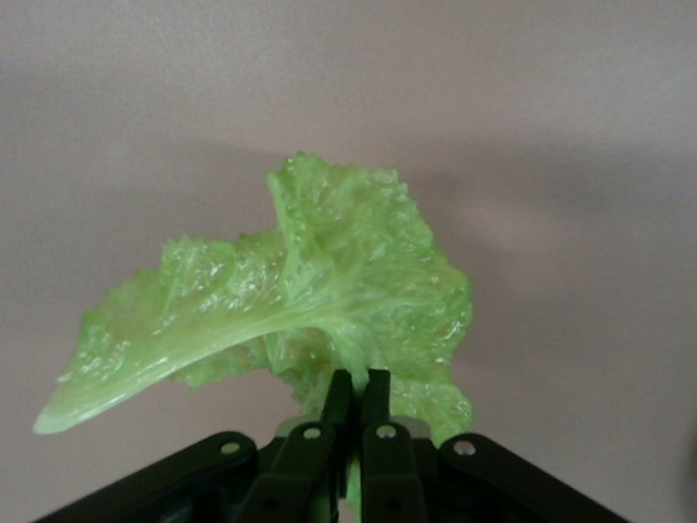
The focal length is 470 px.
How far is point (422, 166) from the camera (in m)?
0.251
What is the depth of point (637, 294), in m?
0.274
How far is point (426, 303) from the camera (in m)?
0.168
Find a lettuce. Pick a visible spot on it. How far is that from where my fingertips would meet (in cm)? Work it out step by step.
Where the fingertips would meet: at (360, 415), depth ≈ 16.4 cm
Lettuce: at (350, 286), depth ≈ 16.2 cm
Ahead = object depth - fingertip depth = 16.2 - 16.4 = -0.2 cm
Right of the fingertips ≈ -0.3 cm
Down from the fingertips ≈ -4.6 cm
Straight-line distance = sqrt(ahead^2 + right^2 + down^2) = sqrt((-0.2)^2 + (-0.3)^2 + (-4.6)^2) = 4.6 cm
